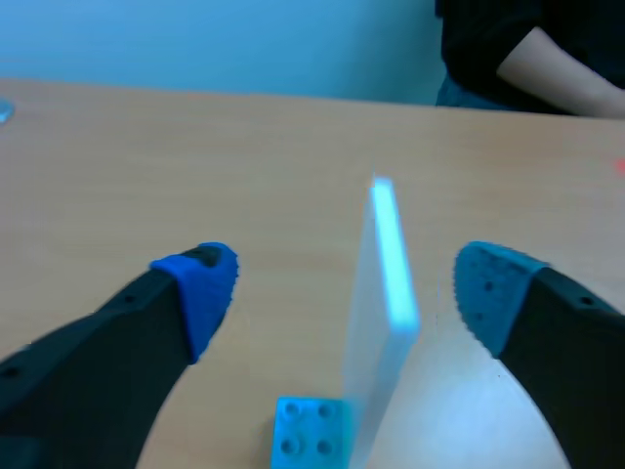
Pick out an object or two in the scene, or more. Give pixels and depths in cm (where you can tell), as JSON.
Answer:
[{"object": "upright white card", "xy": [387, 265]}, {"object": "blue brick", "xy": [311, 437], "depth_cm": 17.8}]

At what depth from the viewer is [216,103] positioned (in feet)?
1.479

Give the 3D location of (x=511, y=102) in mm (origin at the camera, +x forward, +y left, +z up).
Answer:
(612, -314, 226)

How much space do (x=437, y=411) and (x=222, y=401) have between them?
4.59 inches

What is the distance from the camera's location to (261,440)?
0.193 meters

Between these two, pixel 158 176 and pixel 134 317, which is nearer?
pixel 134 317

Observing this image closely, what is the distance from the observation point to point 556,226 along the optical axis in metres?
0.318

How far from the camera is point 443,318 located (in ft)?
0.817

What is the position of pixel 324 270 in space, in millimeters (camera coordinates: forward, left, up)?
(274, -6, -20)

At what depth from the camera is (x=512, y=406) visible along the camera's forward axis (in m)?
0.210

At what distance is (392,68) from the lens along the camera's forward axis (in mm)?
739

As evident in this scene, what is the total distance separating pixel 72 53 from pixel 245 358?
2.206ft

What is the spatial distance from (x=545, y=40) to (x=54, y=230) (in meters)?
0.650

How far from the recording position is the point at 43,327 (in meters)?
0.233

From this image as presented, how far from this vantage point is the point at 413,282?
26.9cm

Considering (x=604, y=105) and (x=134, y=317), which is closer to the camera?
(x=134, y=317)

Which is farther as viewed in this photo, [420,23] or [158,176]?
[420,23]

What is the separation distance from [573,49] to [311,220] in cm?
52.4
